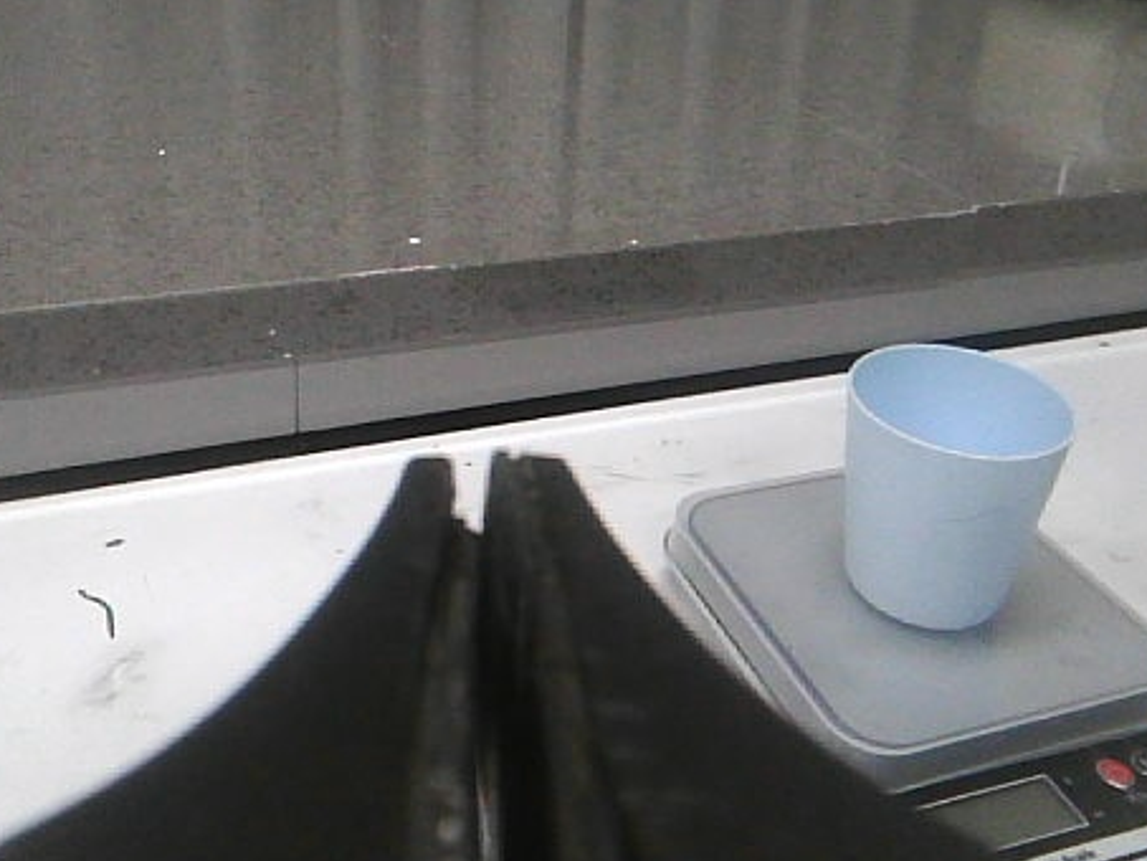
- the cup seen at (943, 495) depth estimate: 41.7 cm
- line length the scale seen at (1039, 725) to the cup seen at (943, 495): 8.4 cm
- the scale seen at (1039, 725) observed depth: 42.1 cm
